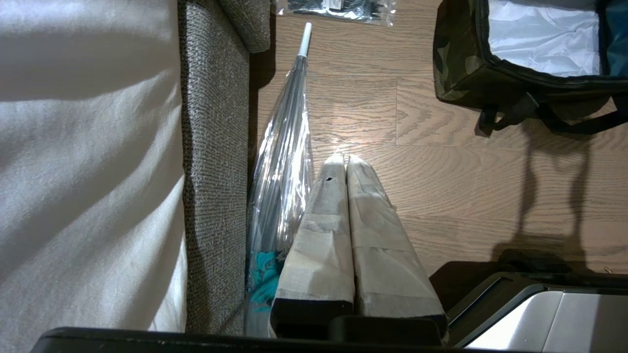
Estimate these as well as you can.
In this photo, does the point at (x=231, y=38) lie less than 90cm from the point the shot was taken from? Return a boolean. True
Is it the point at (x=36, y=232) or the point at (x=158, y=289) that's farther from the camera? It's the point at (x=158, y=289).
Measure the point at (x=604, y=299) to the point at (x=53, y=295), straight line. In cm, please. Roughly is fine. roughly 63cm
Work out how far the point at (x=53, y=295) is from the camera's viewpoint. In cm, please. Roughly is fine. It's about 16cm away.
